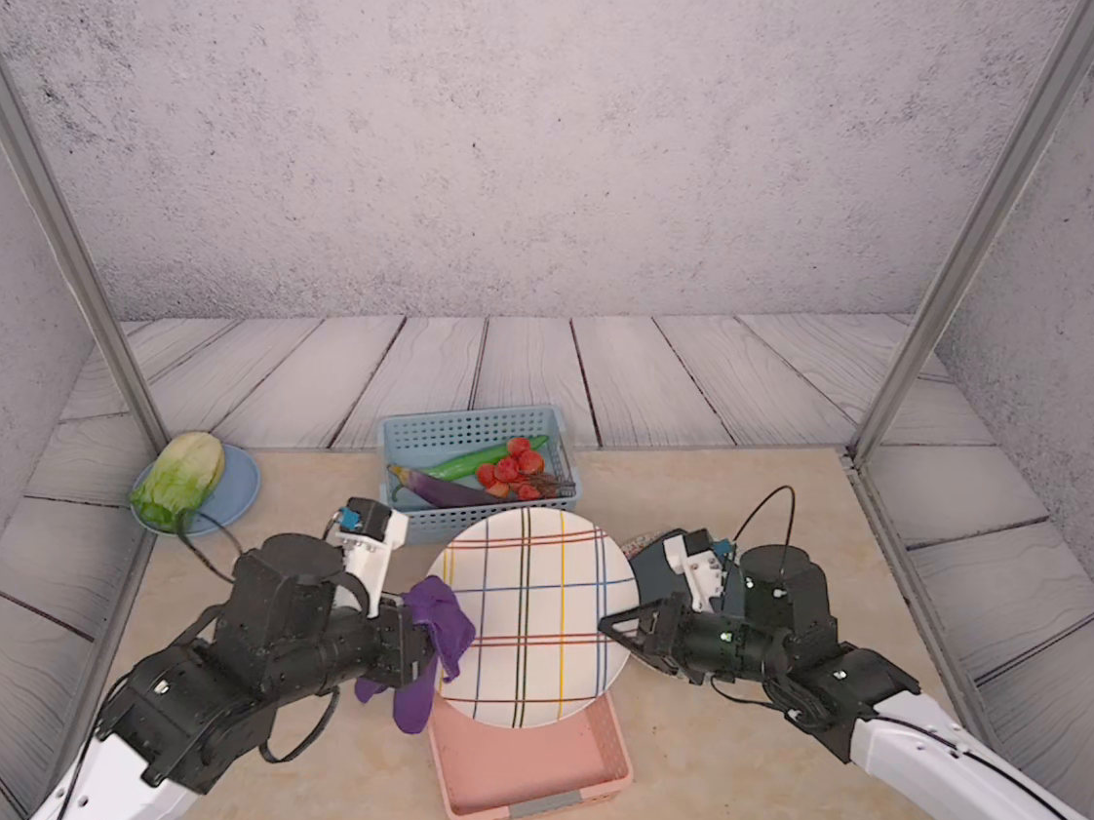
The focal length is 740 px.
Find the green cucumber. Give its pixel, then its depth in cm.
(456, 469), 118.4 cm
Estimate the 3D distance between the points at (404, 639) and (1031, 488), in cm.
82.2
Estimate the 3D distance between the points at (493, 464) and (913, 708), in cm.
71.1
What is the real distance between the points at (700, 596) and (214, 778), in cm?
46.7
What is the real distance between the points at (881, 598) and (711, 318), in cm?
47.1
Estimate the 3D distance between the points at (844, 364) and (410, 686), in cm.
92.3
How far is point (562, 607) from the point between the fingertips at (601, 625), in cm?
4.7
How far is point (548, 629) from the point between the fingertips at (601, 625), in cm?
5.7
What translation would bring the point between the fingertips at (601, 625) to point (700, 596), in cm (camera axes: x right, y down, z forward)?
8.8, -3.7, -5.4
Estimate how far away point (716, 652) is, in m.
0.675
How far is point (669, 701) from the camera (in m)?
0.949
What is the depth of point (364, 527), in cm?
58.0
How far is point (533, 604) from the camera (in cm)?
81.4
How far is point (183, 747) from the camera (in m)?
0.435
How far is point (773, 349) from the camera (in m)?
1.130
